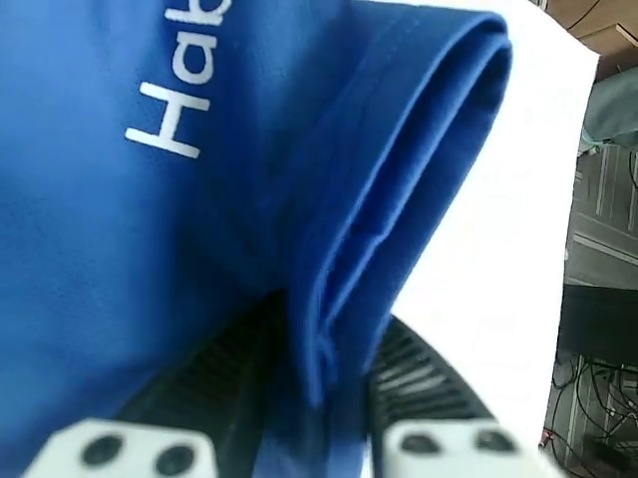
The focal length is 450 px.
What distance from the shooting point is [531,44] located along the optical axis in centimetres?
31.9

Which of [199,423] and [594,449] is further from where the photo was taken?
[594,449]

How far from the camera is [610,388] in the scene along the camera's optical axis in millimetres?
1783

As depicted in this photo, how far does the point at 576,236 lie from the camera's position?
1.52 metres

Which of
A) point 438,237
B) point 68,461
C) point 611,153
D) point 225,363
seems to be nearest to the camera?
point 68,461

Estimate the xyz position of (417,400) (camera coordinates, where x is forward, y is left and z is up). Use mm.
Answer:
(89, -17, -32)

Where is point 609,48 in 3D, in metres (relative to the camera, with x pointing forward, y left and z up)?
(1.272, -0.794, 0.542)

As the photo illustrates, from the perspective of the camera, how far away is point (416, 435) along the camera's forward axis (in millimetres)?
78

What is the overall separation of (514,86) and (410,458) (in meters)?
0.30

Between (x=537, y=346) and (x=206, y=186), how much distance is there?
278mm

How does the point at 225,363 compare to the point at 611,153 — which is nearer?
the point at 225,363

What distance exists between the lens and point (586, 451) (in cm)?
170.2

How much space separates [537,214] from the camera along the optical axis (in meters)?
0.33

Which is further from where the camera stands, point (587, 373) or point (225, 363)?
point (587, 373)

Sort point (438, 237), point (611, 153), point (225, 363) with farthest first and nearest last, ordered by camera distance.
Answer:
point (611, 153) > point (438, 237) > point (225, 363)

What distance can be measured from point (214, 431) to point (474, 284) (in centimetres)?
24.4

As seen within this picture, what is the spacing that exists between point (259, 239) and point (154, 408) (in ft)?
0.22

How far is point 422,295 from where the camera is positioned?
27.5cm

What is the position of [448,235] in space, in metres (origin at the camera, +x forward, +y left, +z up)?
(0.285, -0.075, 0.002)

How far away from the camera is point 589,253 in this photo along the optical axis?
5.120ft

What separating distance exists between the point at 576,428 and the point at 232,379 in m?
1.95

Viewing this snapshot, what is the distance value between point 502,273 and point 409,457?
26.0 cm

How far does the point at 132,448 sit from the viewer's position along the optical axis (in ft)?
0.24
